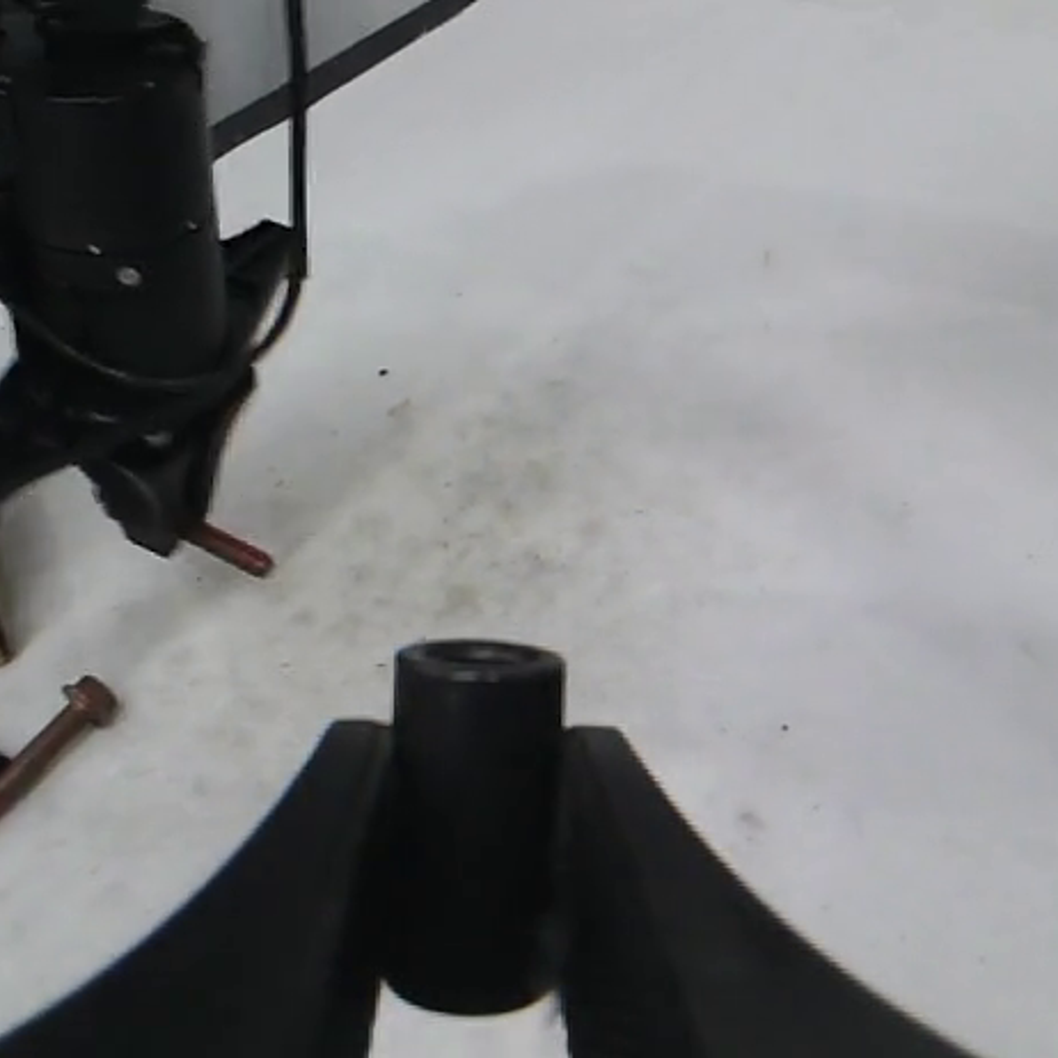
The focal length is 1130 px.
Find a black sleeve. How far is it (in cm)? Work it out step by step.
Location: (477, 837)
Edge pixels: (463, 1016), (480, 643)
Size in the image = √((480 − 463)² + (1016 − 643)²) = 373 px
Real size ≈ 3.6 cm
Distance = focal length × real size / size in the image = 1130 × 3.6 / 373 = 10.9 cm
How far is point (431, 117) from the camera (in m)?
0.719
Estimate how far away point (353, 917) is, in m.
0.087
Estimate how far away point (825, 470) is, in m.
0.459
